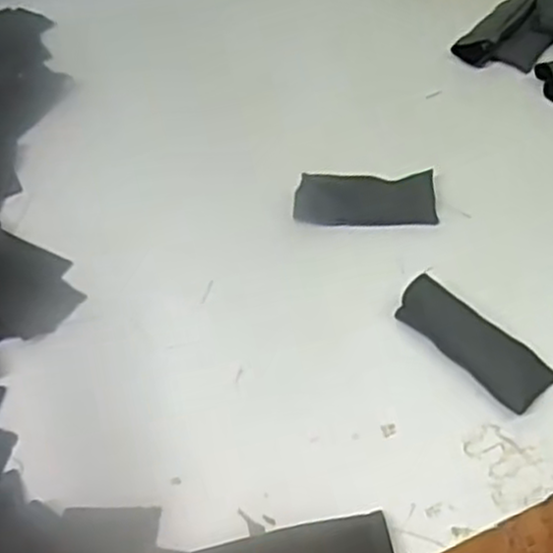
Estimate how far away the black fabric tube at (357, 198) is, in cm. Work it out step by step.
Endpoints: (293, 200), (435, 197)
True size ≈ 10.3 cm
Size in the image = sqrt((435 - 293)^2 + (200 - 197)^2) = 142 px
Focal length ≈ 780 px
Distance from the camera = focal length * true size / size in the image = 780 * 10.3 / 142 = 56.6 cm
